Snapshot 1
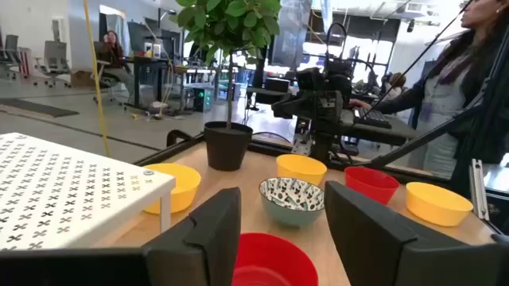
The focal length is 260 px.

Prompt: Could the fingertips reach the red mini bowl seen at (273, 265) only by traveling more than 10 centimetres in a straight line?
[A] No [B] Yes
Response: B

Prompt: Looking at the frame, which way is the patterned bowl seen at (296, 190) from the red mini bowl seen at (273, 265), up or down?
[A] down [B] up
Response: B

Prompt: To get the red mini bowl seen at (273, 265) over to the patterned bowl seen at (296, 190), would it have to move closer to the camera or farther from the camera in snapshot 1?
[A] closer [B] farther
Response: B

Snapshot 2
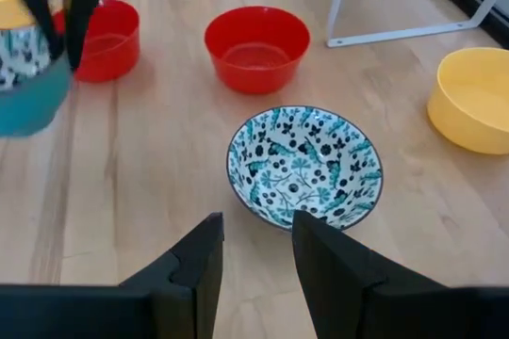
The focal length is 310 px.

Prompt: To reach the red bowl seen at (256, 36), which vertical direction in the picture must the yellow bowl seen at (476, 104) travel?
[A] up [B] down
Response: A

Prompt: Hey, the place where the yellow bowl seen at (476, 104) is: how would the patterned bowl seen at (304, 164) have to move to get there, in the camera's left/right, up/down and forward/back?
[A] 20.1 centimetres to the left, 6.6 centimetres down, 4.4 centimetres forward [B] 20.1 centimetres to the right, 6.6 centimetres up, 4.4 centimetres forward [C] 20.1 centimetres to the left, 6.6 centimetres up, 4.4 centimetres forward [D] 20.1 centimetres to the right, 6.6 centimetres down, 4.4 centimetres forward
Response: B

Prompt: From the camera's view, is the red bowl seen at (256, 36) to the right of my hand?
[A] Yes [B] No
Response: A

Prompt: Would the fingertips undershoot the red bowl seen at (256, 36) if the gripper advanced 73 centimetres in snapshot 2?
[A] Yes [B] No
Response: B

